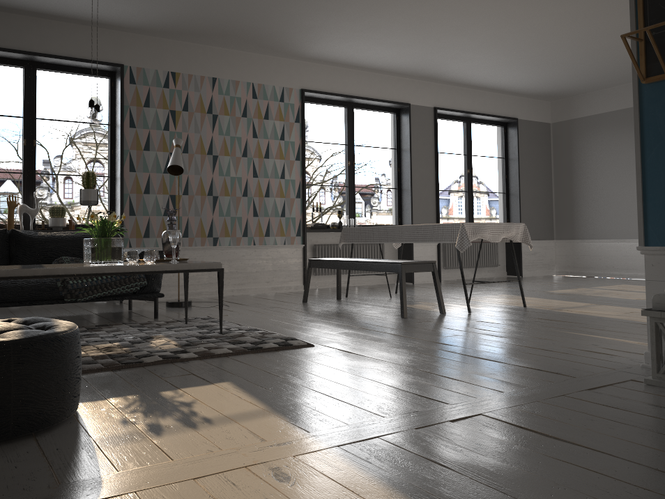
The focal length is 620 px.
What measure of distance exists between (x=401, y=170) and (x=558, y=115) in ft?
11.2

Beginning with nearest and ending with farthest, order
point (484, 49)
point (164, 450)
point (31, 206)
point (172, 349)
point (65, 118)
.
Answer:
1. point (164, 450)
2. point (172, 349)
3. point (31, 206)
4. point (484, 49)
5. point (65, 118)

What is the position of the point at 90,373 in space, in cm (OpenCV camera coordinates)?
(-121, 62, 312)

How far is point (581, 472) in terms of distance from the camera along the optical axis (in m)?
1.75

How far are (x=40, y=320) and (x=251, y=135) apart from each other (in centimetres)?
537

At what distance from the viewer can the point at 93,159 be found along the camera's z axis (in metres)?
35.9

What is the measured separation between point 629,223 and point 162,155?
7.02 metres

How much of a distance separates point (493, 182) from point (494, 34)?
48648 mm

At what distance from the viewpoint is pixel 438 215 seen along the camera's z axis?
9.18m

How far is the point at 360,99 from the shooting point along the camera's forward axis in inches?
331

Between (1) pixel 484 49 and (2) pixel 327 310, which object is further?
(1) pixel 484 49

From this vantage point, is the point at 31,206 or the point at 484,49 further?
the point at 484,49

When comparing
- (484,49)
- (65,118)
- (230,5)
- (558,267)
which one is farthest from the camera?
(65,118)

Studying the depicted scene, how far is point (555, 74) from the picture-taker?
29.0ft

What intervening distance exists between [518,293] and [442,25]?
318cm

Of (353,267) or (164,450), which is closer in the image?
(164,450)

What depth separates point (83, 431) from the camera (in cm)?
217

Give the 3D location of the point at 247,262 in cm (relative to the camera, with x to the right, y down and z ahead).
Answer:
(-104, 15, 754)

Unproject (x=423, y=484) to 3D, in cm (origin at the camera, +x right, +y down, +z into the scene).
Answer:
(24, 62, 168)

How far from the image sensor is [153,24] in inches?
256

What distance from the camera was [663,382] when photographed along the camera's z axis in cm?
268

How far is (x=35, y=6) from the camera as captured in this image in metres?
5.93

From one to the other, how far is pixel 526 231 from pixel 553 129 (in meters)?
5.57
